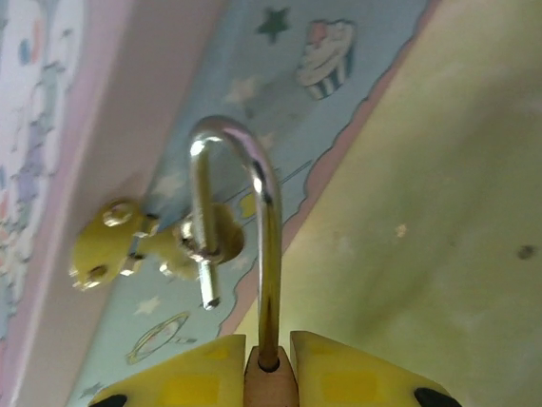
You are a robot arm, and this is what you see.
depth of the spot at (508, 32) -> 8.2 cm
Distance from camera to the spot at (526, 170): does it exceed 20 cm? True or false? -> false
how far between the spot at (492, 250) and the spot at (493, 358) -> 2.4 cm
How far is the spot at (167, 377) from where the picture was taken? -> 7.0 cm
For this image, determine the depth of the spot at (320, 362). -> 7.3 cm
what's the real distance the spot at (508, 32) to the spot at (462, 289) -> 5.9 cm
